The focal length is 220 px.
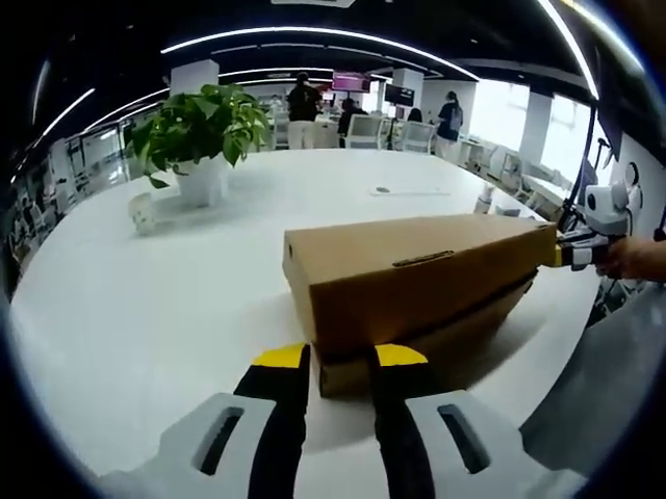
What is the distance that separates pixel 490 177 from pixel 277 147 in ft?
14.93

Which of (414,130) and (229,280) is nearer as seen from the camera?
(229,280)

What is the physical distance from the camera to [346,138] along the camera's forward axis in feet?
8.29

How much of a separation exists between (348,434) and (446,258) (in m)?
0.17

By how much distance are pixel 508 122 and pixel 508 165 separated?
1.12m

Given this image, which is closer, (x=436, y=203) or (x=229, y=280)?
(x=229, y=280)

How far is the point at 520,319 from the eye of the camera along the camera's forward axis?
0.812 feet

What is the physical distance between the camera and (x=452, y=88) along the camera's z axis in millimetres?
4429

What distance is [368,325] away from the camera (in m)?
0.10

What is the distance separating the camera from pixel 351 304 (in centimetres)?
9.4

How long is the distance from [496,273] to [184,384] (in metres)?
0.31

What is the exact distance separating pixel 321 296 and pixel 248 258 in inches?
10.99

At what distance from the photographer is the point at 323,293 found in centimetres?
8.9

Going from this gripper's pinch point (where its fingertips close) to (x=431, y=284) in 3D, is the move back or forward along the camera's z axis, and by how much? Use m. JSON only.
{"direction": "back", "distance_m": 0.018}

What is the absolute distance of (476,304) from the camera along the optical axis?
0.14m

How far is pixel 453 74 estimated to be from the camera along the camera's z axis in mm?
4018

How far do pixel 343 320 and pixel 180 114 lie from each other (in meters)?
0.48

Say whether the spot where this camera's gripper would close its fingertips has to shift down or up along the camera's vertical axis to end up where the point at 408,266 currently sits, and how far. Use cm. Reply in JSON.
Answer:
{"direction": "up", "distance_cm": 4.2}

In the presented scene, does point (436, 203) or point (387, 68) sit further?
point (387, 68)

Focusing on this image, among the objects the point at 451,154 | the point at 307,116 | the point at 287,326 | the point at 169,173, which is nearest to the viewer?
the point at 287,326

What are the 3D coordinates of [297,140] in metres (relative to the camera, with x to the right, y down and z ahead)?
(-0.569, -1.374, 2.554)

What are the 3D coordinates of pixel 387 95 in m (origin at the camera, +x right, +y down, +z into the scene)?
(0.797, -2.645, 3.090)

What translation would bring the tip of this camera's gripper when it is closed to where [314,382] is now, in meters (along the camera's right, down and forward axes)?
(-0.024, 0.081, 0.063)

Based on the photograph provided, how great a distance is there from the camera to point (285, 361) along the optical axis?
0.09m

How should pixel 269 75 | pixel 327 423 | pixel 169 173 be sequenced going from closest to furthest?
pixel 327 423 → pixel 169 173 → pixel 269 75

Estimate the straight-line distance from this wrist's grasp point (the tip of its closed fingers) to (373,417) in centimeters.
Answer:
11.8

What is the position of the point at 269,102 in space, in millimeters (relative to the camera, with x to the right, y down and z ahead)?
(-1960, -3937, 4782)
